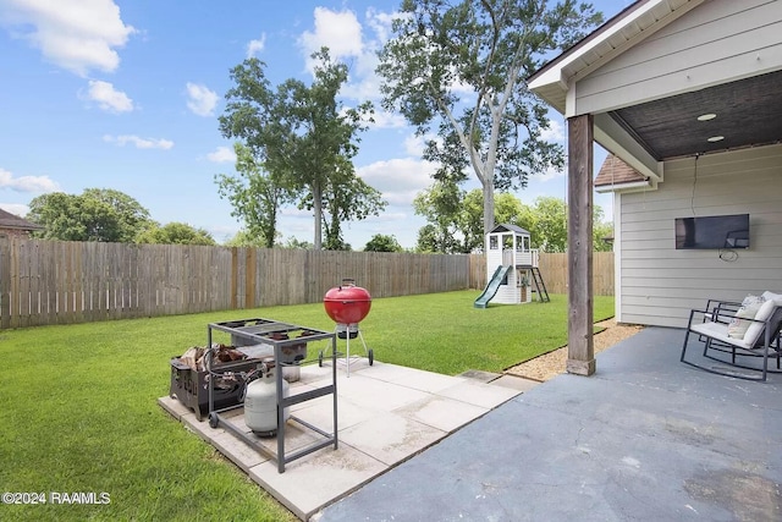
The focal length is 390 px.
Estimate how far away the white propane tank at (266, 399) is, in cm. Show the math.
Edge pixels: (273, 369), (251, 431)
Actual size ≈ 39.7 cm
Size in the image = sqrt((273 - 251)^2 + (431 - 369)^2) = 66 px
Depth = focal length * actual size / size in the image = 390 * 39.7 / 66 = 234.6 cm
